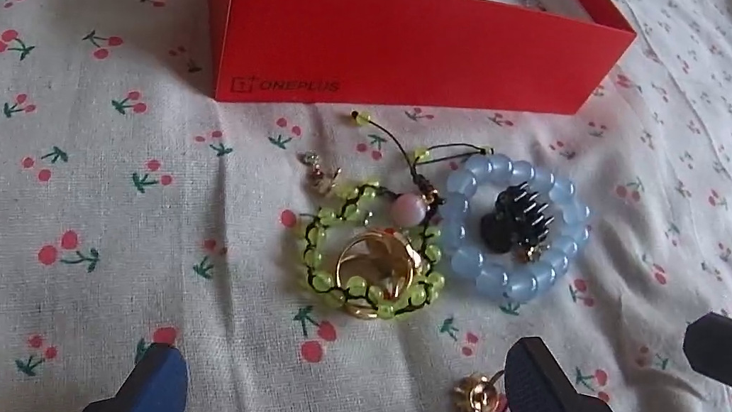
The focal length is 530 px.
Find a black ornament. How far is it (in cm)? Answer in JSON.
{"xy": [517, 224], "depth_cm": 18.7}
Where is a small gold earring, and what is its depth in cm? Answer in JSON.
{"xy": [477, 394], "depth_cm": 14.9}
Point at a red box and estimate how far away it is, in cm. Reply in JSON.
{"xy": [288, 35], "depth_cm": 17.0}
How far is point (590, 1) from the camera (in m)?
0.23
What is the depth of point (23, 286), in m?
0.13
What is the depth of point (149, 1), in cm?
19.9
